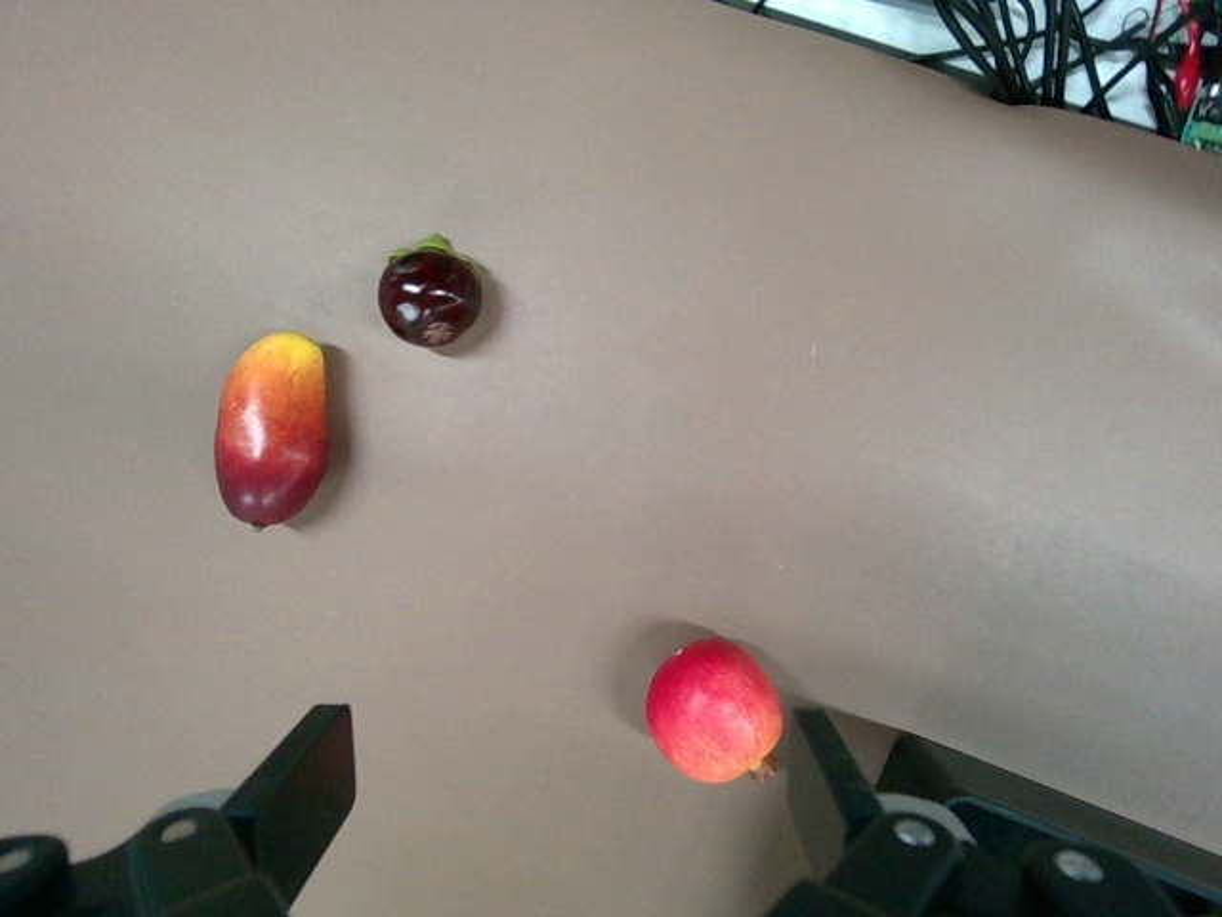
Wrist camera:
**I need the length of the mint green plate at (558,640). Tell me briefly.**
I can't see the mint green plate here.

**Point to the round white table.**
This image doesn't seem to have a round white table in it.

**At which pixel can you see the mango, and how far away, in m?**
(272,426), 0.441m

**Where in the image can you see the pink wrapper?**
I can't tell, because I don't see any pink wrapper.

